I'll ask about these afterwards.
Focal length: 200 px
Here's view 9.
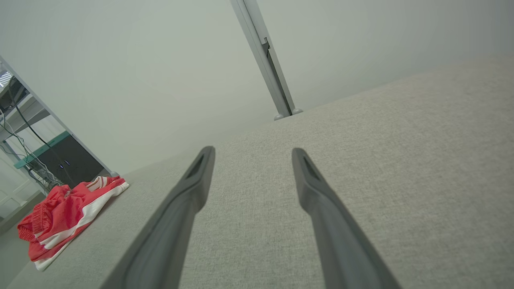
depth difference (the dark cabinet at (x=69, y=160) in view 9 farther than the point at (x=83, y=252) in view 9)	53.2 in
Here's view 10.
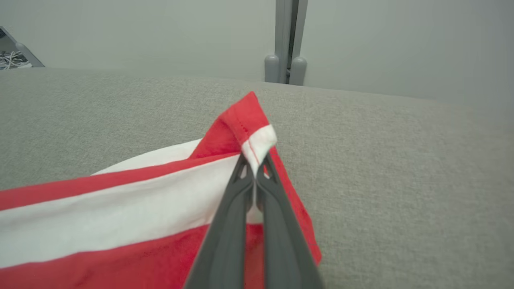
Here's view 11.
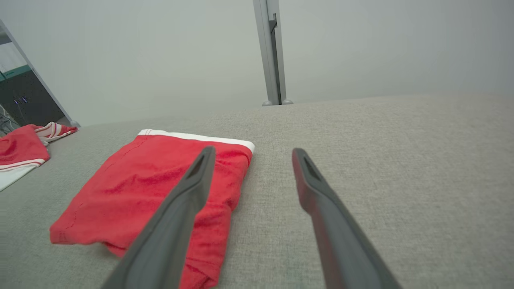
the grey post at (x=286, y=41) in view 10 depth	18.4 in
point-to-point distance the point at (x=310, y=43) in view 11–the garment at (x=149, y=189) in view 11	22.2 in
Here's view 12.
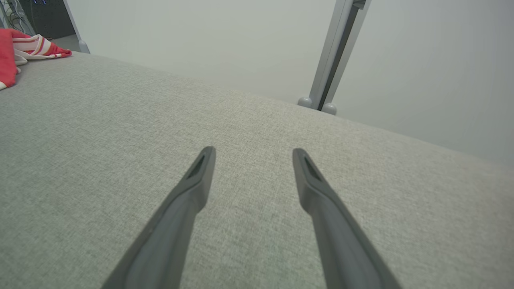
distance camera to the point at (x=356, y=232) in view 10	5.6 in
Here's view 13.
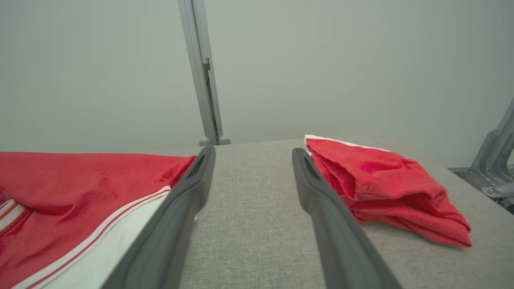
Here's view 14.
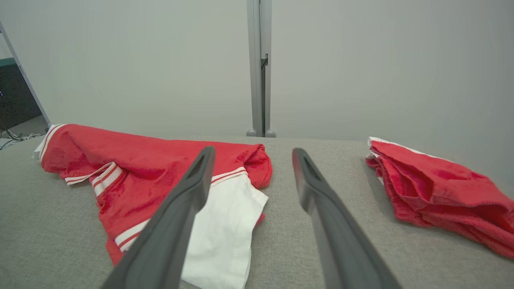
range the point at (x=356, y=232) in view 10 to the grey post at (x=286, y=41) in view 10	17.7 in
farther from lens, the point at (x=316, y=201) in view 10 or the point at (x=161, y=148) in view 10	The point at (x=161, y=148) in view 10
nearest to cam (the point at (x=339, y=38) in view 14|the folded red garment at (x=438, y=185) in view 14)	The folded red garment at (x=438, y=185) in view 14
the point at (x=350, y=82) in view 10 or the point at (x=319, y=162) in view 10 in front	The point at (x=319, y=162) in view 10
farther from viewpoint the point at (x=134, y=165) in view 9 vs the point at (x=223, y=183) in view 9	The point at (x=134, y=165) in view 9
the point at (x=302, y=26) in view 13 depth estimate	21.1 in
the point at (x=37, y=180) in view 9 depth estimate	64.1 in
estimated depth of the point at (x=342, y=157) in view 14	13.4 in
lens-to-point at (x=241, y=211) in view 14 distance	7.9 in
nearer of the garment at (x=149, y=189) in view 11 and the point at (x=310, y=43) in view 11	The garment at (x=149, y=189) in view 11
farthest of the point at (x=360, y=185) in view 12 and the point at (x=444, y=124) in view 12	The point at (x=444, y=124) in view 12
